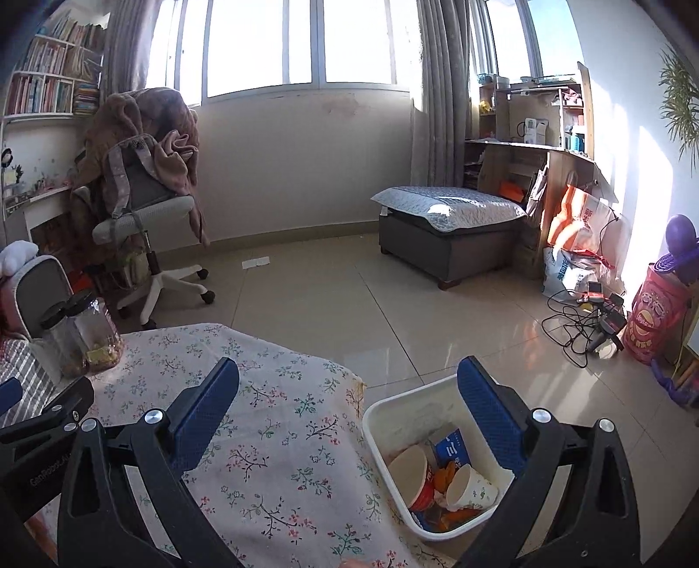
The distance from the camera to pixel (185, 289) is 1092 mm.
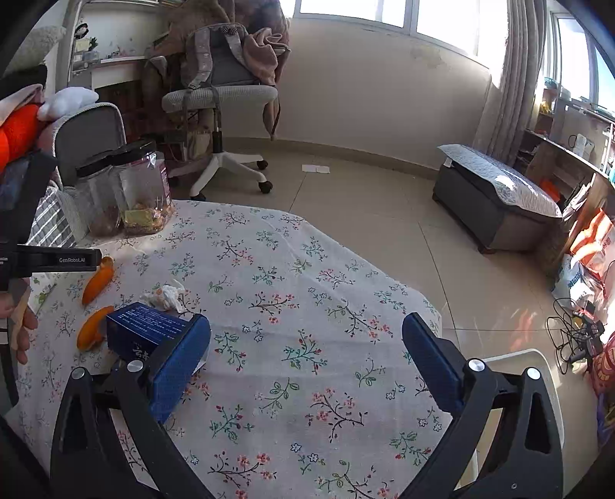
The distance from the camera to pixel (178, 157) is 1407 mm.
